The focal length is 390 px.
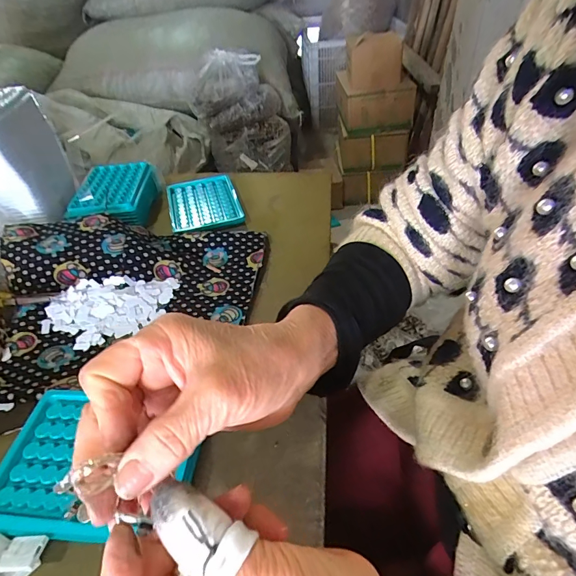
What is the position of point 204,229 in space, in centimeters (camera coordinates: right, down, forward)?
(-10.8, -7.6, 50.0)

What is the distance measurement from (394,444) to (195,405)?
265 mm

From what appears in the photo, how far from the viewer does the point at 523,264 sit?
0.20 metres

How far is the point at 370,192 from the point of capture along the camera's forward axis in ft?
5.90

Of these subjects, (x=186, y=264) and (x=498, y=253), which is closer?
(x=498, y=253)

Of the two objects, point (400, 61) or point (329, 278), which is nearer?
point (329, 278)

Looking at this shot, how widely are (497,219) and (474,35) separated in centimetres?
127.2

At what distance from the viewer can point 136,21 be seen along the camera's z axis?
1.85 metres

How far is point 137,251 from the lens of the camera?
445 millimetres

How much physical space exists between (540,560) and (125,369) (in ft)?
0.74

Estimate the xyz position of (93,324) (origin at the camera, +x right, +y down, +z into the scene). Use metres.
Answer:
(-0.198, 0.038, 0.397)

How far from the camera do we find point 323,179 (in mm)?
616

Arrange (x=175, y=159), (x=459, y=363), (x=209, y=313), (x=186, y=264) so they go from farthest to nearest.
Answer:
(x=175, y=159) → (x=186, y=264) → (x=209, y=313) → (x=459, y=363)

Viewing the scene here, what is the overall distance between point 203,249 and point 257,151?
117.9cm

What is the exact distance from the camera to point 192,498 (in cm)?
17.1

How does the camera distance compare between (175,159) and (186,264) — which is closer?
(186,264)

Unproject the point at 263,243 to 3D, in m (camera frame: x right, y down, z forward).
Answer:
(-0.030, -0.055, 0.483)

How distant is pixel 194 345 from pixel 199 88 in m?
1.60

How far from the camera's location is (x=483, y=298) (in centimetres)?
22.7

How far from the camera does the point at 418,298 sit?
0.37m

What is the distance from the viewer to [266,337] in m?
0.21

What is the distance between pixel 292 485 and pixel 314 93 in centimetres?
262.6

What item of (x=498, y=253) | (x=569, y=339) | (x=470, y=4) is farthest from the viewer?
(x=470, y=4)
